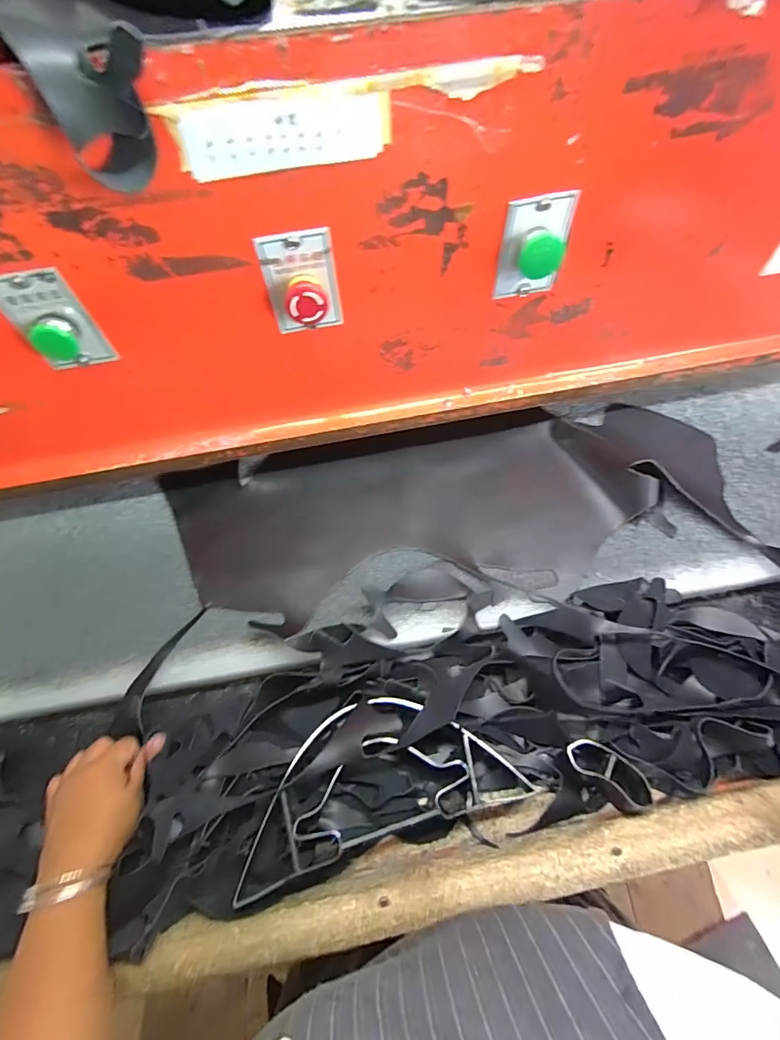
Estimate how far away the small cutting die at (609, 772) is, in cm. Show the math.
Endpoints: (572, 741), (649, 809)
Actual size ≈ 9.6 cm
Apparent size = √((649 - 572)² + (809 - 741)²) = 103 px
Focal length ≈ 450 px
Depth = focal length × actual size / apparent size = 450 × 9.6 / 103 = 41.9 cm
